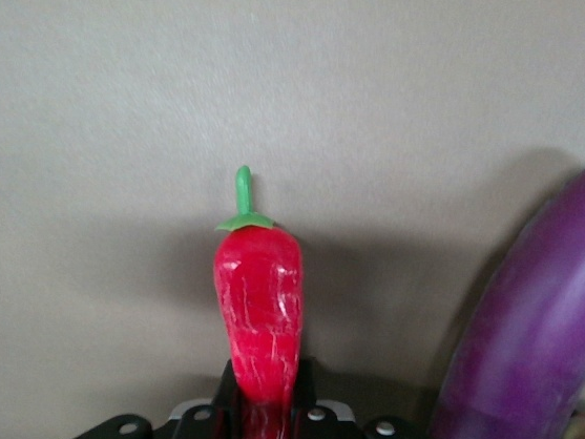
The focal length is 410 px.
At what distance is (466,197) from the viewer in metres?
0.16

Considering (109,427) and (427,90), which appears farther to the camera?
(427,90)

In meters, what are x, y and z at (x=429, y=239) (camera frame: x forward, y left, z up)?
(0.158, -0.053, -0.008)

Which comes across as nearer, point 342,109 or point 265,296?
point 265,296

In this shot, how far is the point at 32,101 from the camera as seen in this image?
14.7 centimetres

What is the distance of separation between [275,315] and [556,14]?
0.496ft

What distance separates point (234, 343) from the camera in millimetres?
132

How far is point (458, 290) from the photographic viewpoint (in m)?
0.16

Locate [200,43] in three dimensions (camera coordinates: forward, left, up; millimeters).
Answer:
(148, 33, 63)

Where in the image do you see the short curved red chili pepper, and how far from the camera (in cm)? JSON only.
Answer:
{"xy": [259, 316], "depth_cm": 13.0}

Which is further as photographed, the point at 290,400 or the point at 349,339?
the point at 349,339

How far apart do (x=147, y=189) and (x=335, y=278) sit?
7.8cm

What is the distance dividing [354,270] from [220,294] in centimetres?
5.4

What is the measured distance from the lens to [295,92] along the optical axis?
0.494 ft

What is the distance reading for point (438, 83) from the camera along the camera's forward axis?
153 millimetres

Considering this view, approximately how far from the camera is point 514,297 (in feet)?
0.43

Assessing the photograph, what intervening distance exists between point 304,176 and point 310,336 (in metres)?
0.06

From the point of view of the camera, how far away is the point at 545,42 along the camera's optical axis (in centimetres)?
15.3
